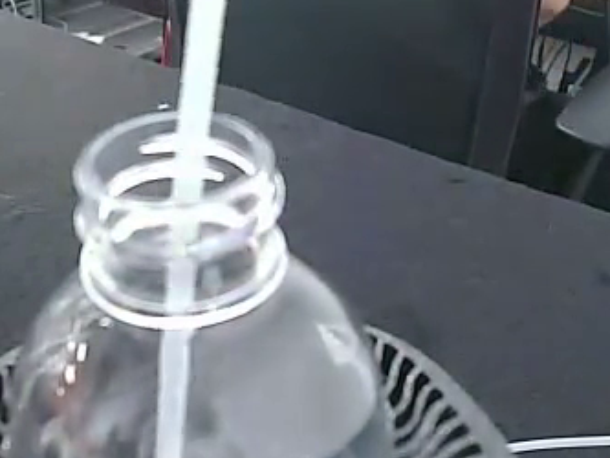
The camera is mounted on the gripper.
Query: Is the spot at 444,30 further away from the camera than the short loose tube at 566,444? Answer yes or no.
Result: yes
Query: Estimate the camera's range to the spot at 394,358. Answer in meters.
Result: approximately 0.117 m
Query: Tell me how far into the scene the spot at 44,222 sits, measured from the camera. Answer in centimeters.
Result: approximately 44.9 cm
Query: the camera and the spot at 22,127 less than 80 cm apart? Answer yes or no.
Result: yes
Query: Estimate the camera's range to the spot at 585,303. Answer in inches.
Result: approximately 16.8 in
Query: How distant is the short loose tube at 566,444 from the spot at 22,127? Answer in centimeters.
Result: approximately 37.4 cm
